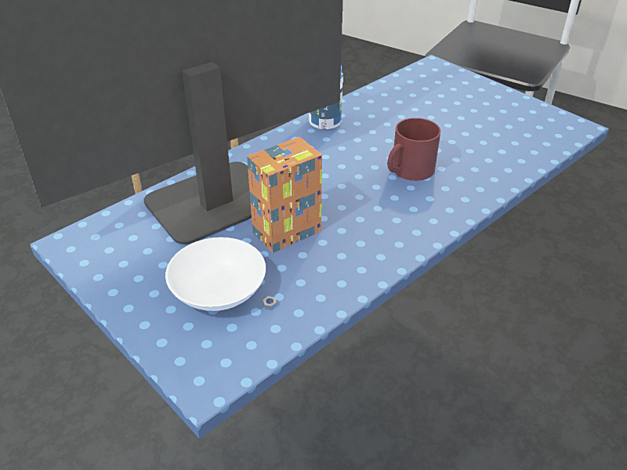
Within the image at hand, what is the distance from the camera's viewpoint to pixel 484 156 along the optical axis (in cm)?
135.3

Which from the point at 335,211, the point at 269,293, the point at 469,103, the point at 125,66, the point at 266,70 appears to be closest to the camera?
the point at 125,66

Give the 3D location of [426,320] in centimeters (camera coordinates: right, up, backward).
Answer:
(35.3, -26.8, -203.5)

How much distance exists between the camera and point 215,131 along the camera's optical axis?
1.109m

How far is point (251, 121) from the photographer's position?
3.856 ft

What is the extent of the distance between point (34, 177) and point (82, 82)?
0.539 feet

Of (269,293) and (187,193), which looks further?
(187,193)

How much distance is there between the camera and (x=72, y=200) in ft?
8.167

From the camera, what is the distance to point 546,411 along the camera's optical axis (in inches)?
70.31

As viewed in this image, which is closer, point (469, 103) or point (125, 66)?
point (125, 66)

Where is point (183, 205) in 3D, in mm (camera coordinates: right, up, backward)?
(-242, 54, -1209)

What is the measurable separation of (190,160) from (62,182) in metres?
1.693

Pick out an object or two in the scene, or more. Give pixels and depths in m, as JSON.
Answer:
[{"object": "box", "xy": [285, 193], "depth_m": 1.061}, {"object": "bowl", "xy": [215, 273], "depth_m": 1.080}, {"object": "monitor", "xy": [161, 92], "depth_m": 1.038}, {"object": "mug", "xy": [414, 153], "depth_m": 1.246}]

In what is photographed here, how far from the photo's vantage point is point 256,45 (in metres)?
1.093

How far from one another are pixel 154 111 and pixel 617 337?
1.594 metres

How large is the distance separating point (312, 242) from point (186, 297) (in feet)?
0.807

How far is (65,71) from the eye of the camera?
36.55 inches

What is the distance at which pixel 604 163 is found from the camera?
105.99 inches
